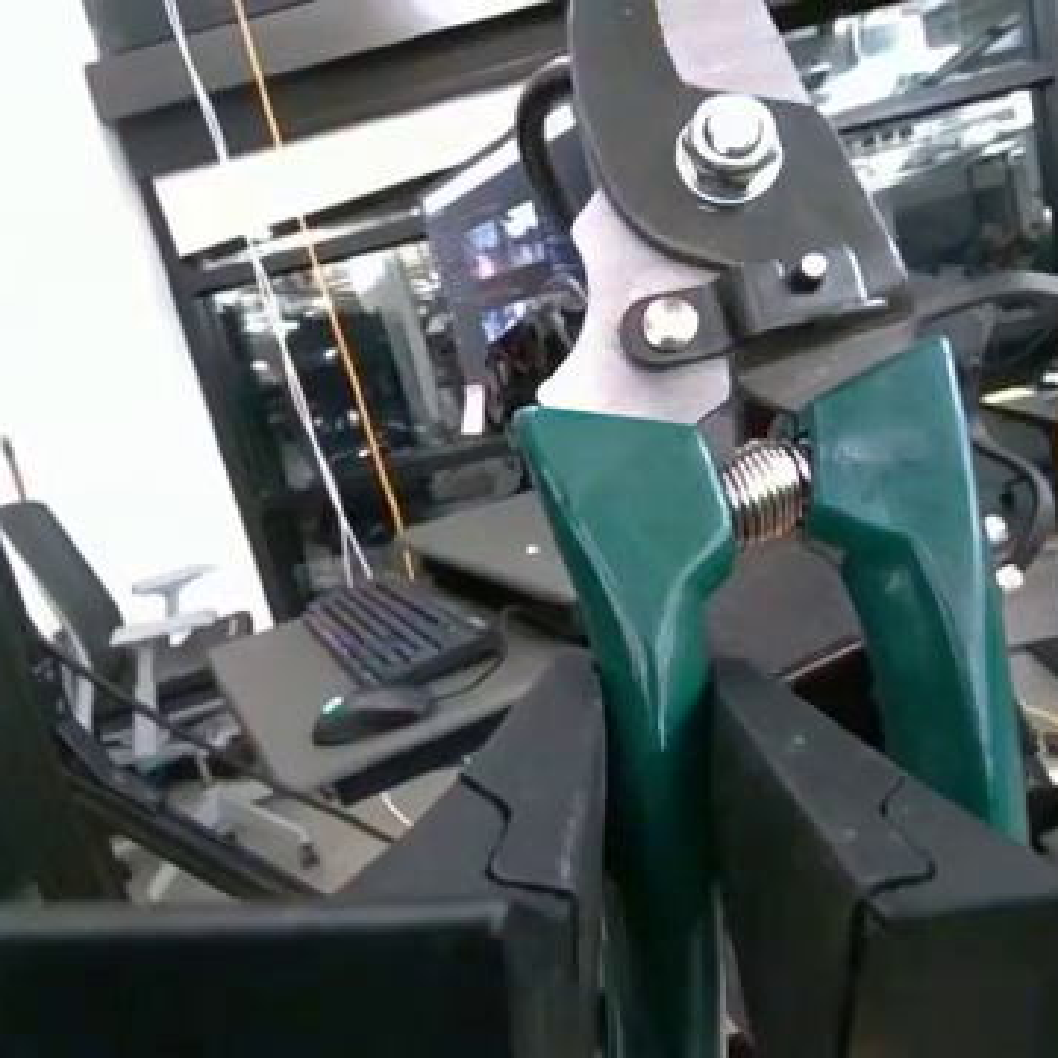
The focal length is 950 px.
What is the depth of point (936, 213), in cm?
336.6
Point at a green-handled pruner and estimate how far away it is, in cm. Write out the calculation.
Pixel: (747, 277)
Endpoints: (560, 541), (972, 475)
Span in pixels = sqrt((972 - 560)**2 + (541 - 475)**2) = 417 px
Physical span ~ 4.4 cm
Depth = focal length * physical span / span in pixels = 950 * 4.4 / 417 = 10.0 cm
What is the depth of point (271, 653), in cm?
130.3
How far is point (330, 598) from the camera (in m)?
1.421
